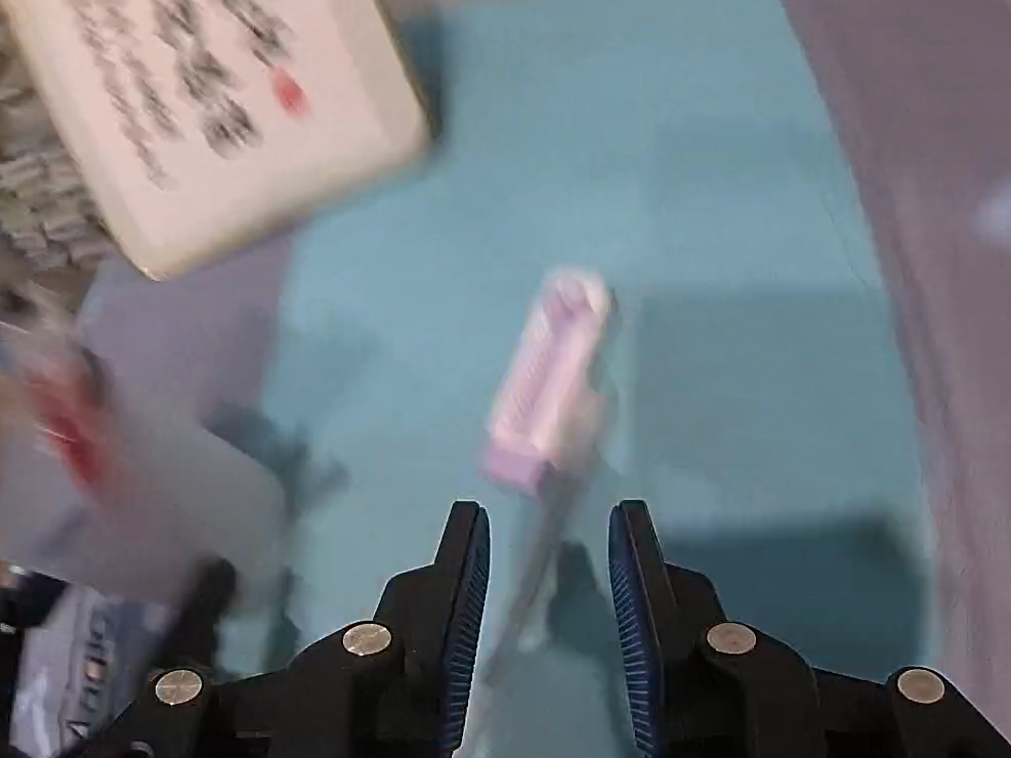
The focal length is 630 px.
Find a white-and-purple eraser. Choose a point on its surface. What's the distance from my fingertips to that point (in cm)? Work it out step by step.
Where the fingertips would meet: at (557, 531), depth ≈ 12.9 cm
White-and-purple eraser: at (543, 417), depth ≈ 20.0 cm
Forward = object depth - fingertip depth = 20.0 - 12.9 = 7.1 cm
Right of the fingertips ≈ -0.4 cm
Down from the fingertips ≈ -1.7 cm
Total distance = √(forward² + right² + down²) = √(7.1² + (-0.4)² + (-1.7)²) = 7.3 cm
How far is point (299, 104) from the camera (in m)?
0.266
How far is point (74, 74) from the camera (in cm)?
23.4
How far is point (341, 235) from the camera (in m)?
0.283
